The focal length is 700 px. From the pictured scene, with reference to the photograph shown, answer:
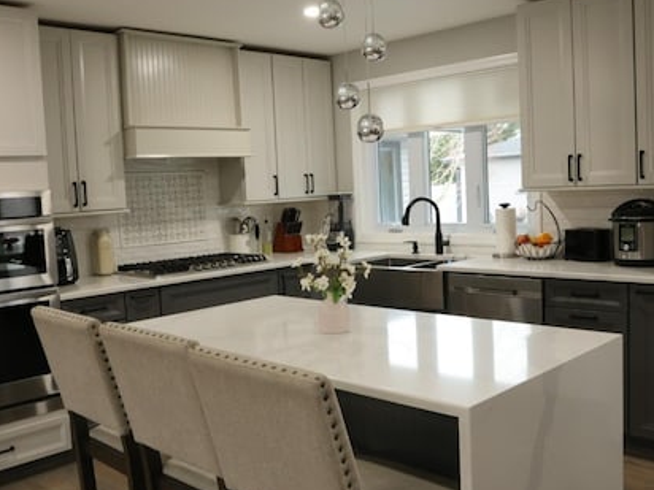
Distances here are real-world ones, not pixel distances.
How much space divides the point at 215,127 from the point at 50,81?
1.07 m

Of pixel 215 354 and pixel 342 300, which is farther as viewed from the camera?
pixel 342 300

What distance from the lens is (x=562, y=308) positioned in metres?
3.59

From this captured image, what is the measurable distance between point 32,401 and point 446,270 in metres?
2.33

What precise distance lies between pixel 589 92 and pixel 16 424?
3.41 metres

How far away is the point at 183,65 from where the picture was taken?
175 inches

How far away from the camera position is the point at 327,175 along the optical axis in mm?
5401

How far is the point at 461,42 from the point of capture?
454 cm

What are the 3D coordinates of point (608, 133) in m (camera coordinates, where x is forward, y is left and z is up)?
(3.67, -1.49, 0.59)

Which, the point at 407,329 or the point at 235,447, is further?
the point at 407,329

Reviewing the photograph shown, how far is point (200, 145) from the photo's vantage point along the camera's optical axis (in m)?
4.49

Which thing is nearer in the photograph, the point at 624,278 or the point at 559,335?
the point at 559,335

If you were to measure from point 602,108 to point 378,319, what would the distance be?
1.91 m

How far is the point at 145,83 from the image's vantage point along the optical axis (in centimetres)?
429

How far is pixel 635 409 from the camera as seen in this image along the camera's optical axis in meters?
3.42

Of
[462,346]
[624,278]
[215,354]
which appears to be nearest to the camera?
[215,354]

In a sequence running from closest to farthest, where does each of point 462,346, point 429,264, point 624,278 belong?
point 462,346 < point 624,278 < point 429,264

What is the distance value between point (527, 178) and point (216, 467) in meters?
2.80

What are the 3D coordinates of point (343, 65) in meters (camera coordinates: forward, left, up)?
(5.29, -0.13, 1.36)

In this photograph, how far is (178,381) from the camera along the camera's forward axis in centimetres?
183

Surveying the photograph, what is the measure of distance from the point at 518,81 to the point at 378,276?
4.85ft

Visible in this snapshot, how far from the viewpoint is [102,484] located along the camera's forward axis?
3.45 metres

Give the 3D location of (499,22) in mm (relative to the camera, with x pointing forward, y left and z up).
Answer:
(4330, -1073, 1384)
